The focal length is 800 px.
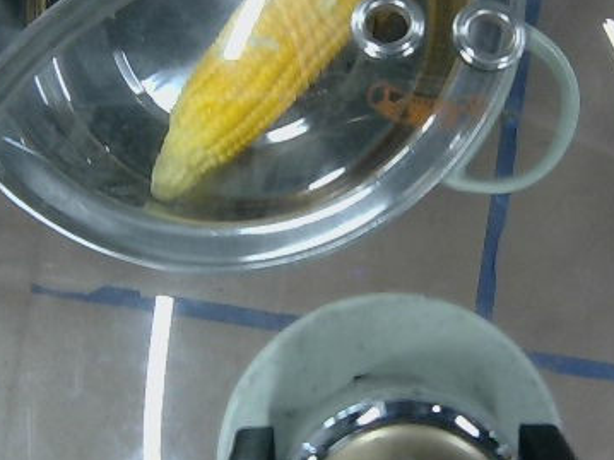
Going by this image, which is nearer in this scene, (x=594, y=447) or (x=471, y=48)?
(x=471, y=48)

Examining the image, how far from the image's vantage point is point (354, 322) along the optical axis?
0.542ft

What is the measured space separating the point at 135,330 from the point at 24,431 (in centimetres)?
7.8

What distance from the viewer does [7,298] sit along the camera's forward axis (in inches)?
17.81

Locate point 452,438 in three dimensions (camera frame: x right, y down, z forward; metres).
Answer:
(0.025, 0.035, 0.137)

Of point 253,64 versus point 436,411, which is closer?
point 436,411

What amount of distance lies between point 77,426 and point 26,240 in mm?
107

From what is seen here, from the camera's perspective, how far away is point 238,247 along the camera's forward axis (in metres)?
0.320

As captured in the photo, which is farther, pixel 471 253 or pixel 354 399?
pixel 471 253

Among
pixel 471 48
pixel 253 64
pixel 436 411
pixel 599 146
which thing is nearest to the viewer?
pixel 436 411

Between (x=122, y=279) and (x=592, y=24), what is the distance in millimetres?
298

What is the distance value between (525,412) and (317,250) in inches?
6.63

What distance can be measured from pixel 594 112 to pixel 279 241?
8.52 inches

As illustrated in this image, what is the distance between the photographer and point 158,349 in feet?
1.479

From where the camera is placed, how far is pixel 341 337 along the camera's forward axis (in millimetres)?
164

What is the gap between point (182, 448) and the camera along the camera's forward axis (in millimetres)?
452

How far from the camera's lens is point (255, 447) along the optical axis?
14.9 cm

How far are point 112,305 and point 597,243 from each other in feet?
0.893

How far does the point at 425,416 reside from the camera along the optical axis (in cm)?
13.9

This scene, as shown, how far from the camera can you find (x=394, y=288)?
443 mm

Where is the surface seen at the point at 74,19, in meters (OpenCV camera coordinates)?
(-0.057, -0.051, 0.193)

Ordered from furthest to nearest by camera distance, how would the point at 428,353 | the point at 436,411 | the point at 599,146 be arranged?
1. the point at 599,146
2. the point at 428,353
3. the point at 436,411

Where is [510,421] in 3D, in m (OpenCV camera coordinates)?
(0.040, 0.038, 0.159)
